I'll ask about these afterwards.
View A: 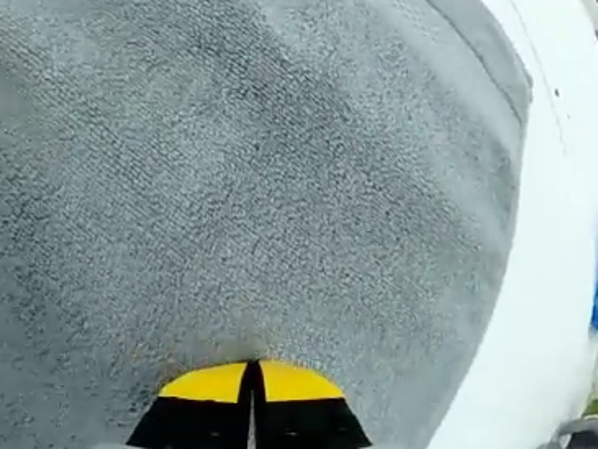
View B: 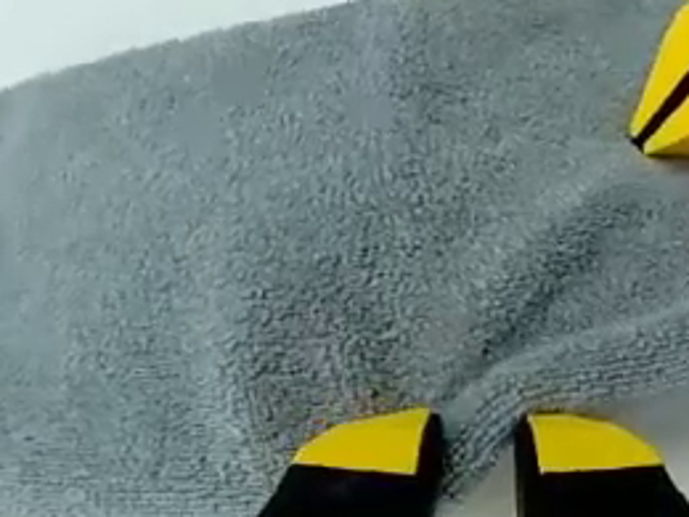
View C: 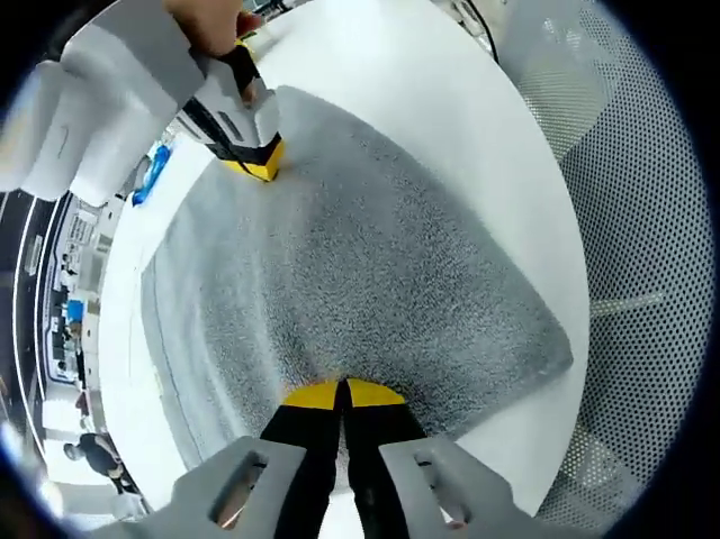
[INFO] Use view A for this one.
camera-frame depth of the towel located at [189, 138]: 10.9cm.
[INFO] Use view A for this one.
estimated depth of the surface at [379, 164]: 14.3cm.
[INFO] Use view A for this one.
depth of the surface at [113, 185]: 9.8cm.
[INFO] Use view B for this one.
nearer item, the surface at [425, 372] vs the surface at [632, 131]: The surface at [425, 372].
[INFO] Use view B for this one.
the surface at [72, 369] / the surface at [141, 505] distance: 4.5cm.
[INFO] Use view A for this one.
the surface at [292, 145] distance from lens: 12.6cm.
